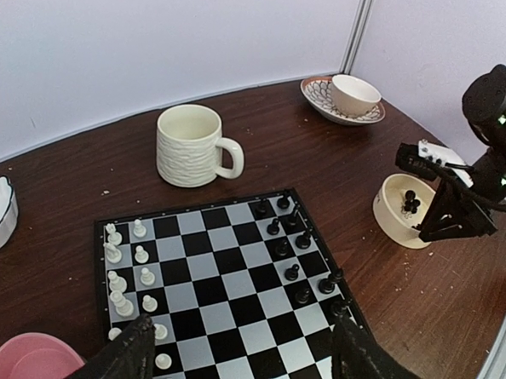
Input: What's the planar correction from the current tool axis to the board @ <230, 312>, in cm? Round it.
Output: 1 left and 15 down
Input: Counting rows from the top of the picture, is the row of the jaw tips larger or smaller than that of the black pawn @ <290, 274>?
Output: Larger
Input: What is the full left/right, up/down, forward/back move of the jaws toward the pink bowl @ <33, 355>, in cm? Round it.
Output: 22 left, 17 down and 5 forward
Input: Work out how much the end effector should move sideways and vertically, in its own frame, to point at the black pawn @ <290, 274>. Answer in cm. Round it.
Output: 5 right and 14 down
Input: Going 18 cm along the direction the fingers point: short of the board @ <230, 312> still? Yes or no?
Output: No
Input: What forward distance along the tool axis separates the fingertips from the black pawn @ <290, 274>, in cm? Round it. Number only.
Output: 18
